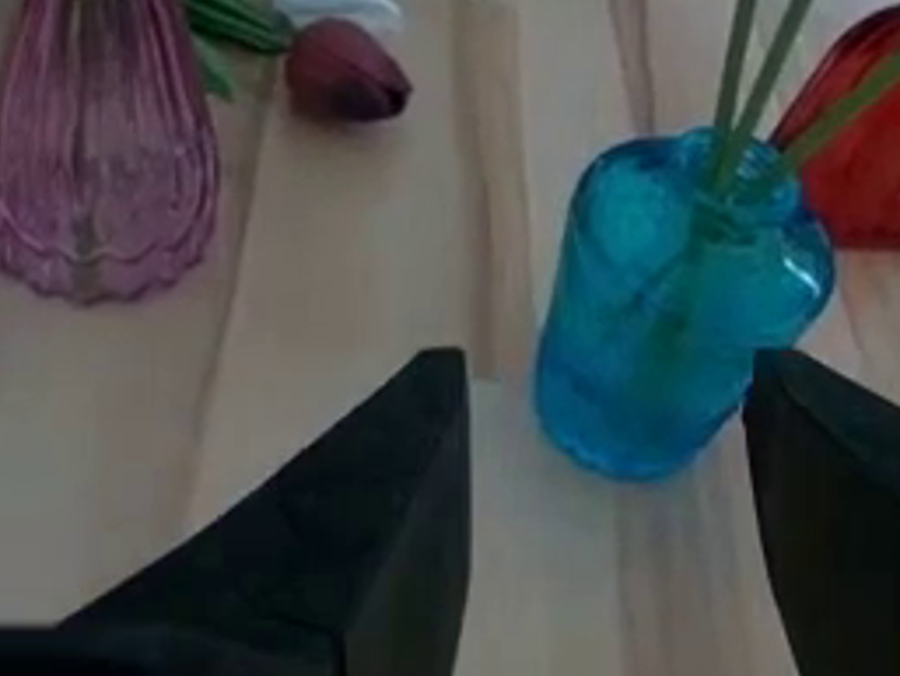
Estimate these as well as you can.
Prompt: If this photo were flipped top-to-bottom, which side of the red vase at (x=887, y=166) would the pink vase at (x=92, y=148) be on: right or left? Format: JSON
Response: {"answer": "left"}

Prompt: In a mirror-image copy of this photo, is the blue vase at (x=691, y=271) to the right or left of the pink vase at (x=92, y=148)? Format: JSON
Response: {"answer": "left"}

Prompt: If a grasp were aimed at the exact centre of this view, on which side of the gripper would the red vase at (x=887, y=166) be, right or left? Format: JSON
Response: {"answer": "right"}

